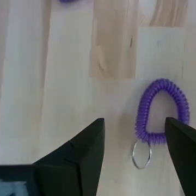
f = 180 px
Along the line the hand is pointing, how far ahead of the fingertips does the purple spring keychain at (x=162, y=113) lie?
1.8 inches

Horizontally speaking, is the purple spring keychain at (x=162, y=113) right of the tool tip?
yes

